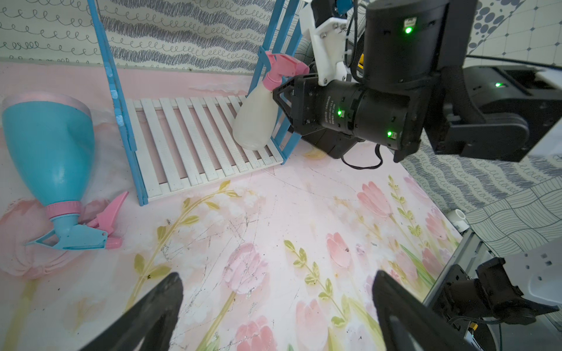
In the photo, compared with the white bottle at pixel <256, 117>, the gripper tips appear lower.
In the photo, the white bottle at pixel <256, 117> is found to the left of the gripper.
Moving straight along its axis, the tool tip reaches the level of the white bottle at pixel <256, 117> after 310 mm.
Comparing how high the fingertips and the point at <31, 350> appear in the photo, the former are higher.
